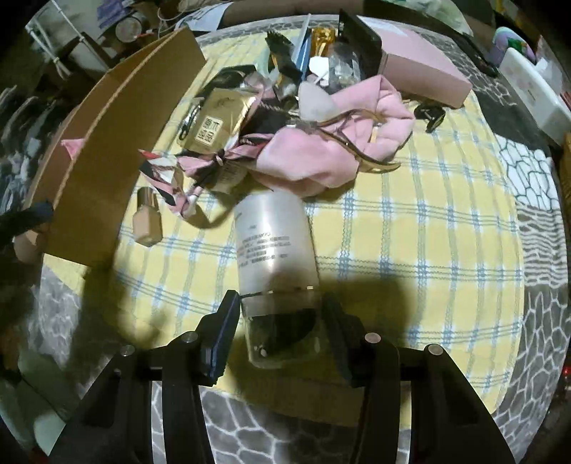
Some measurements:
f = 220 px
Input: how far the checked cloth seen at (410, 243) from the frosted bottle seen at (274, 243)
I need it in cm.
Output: Roughly 9.9 cm in a straight line.
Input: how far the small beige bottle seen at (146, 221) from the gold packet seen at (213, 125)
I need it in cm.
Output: Roughly 10.5 cm in a straight line.
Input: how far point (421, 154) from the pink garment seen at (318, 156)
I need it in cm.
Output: Roughly 10.8 cm in a straight line.
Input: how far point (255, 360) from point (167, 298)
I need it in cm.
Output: Roughly 10.1 cm in a straight line.
